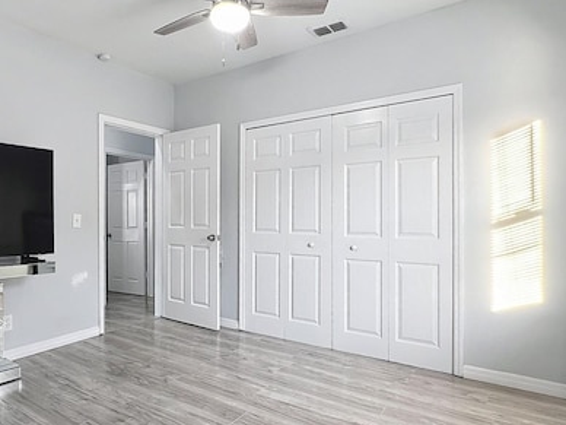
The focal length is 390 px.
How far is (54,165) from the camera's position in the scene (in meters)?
3.35

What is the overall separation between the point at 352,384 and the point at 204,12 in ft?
9.06

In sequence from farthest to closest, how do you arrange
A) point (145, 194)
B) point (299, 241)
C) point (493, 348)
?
point (145, 194) > point (299, 241) > point (493, 348)

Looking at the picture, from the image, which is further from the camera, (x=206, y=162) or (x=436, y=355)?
(x=206, y=162)

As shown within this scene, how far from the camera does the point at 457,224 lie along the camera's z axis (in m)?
3.28

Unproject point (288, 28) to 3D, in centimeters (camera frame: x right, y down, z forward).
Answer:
(1, -160, 351)

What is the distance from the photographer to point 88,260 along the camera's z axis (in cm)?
364

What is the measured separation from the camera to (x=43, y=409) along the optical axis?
2.23 meters

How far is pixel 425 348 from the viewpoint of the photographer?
337cm

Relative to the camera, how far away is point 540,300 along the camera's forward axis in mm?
3032

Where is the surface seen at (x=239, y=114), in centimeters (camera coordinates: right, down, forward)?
(-50, -106, 429)

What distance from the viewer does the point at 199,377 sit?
2.89 metres

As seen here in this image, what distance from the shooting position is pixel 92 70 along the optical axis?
12.2ft

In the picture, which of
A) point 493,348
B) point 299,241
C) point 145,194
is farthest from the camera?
point 145,194

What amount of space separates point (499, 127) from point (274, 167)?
1885 millimetres

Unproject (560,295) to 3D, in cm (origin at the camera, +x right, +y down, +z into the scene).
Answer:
(183, 57, 298)

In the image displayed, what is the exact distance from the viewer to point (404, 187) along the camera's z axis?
11.4ft

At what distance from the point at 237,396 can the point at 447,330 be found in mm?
1746

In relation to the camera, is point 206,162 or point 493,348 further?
point 206,162

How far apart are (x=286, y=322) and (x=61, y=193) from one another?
2.52 metres

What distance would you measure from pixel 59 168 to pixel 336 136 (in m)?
2.60

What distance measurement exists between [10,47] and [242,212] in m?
2.61
